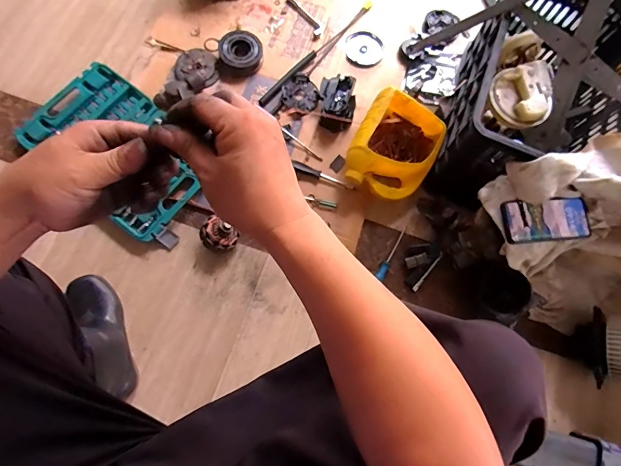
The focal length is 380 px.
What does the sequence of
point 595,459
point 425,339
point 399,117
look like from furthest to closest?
point 399,117 > point 595,459 > point 425,339

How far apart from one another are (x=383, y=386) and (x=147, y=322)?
2.198 feet

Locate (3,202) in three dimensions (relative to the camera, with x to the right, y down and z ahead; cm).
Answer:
(-22.2, -2.2, 29.1)

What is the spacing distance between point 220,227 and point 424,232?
460 mm

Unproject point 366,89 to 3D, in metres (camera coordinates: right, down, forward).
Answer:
(0.143, -0.363, 0.958)

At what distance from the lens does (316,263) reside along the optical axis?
0.27 metres

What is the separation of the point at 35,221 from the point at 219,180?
0.505ft

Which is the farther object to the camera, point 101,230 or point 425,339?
point 101,230

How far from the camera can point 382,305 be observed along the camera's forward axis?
10.43 inches

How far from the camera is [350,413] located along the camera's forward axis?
0.27 metres

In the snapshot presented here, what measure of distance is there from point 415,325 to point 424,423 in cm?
6.2

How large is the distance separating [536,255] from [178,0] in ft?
3.50

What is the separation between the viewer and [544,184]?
2.071ft

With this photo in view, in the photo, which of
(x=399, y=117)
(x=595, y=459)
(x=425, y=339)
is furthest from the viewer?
(x=399, y=117)

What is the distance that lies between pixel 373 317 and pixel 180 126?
0.20 metres

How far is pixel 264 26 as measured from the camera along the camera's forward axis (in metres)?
1.00

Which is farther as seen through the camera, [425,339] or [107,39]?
[107,39]

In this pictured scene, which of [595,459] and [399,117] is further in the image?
[399,117]

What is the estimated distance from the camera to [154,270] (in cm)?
82.6

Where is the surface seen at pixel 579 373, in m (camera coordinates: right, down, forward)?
(0.613, 0.319, 0.831)

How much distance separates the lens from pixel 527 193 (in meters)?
0.65

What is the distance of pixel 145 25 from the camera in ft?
3.27

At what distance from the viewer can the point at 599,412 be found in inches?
32.04
